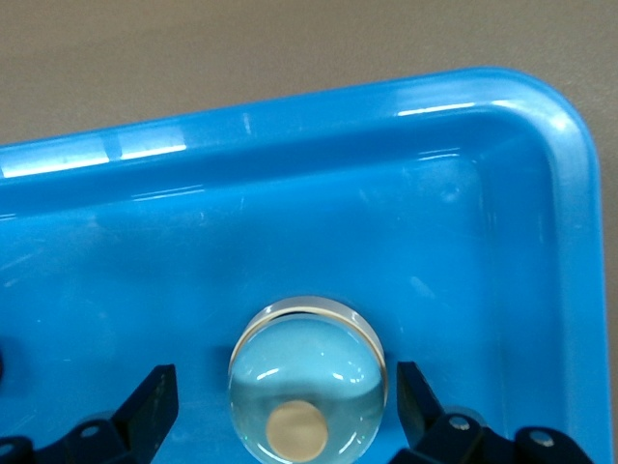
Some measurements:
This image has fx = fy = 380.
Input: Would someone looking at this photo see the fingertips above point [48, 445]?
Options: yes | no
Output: yes
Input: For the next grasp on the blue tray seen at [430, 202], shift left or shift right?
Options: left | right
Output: right
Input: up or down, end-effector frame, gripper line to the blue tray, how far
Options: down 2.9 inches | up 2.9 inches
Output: up 2.9 inches
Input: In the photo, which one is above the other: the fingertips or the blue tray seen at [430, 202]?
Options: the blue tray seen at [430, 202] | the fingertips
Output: the blue tray seen at [430, 202]
